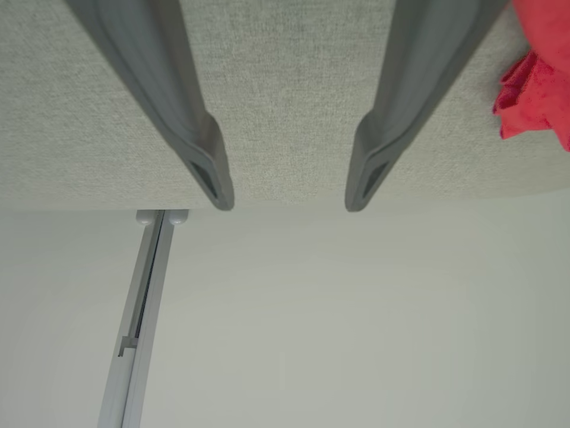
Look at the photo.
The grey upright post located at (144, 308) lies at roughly 536 mm from the camera.
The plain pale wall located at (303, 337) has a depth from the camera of 508 mm.
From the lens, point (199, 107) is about 74 mm away.
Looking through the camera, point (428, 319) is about 527 mm away.
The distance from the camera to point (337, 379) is 478 mm.
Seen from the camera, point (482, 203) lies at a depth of 648 mm.
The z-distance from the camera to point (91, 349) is 492 mm.
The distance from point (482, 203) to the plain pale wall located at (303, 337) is 495 mm.
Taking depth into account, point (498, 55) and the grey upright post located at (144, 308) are 600 mm apart.
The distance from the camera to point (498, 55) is 164 mm.
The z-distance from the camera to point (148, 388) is 467 mm.
